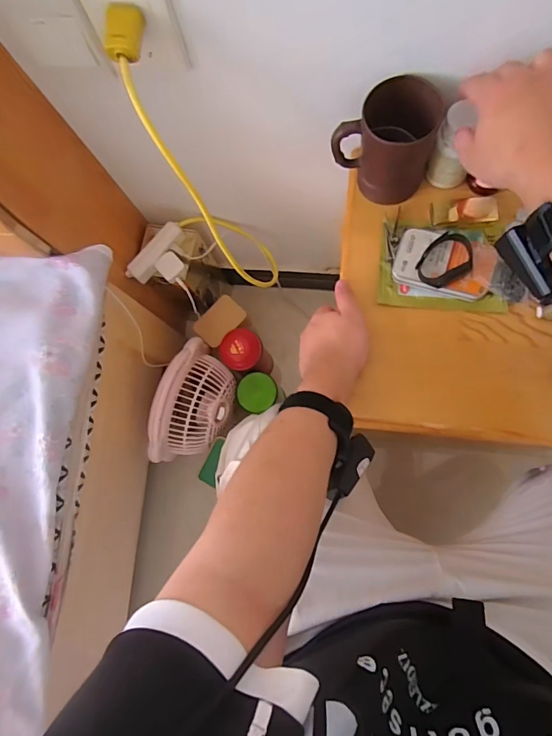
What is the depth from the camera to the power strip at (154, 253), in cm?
74.5
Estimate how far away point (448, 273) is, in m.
0.48
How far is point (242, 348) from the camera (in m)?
0.88
